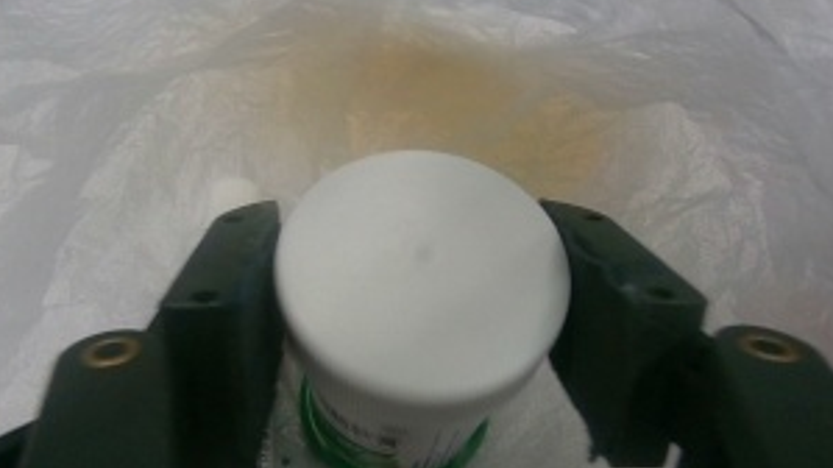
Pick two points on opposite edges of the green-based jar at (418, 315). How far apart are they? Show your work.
Actual size ≈ 3.6 cm
Opposite edges: (293, 211), (514, 395)
Apparent size = √((514 − 293)² + (395 − 211)²) = 288 px
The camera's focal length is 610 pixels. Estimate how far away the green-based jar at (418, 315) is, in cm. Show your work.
Depth = focal length × actual size ÷ apparent size = 610 × 3.6 ÷ 288 = 7.6 cm
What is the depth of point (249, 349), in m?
0.073
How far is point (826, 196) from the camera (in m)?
0.154
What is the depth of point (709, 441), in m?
0.062
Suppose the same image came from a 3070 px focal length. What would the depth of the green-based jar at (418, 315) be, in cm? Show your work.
Depth = focal length × actual size ÷ apparent size = 3070 × 3.6 ÷ 288 = 38.4 cm
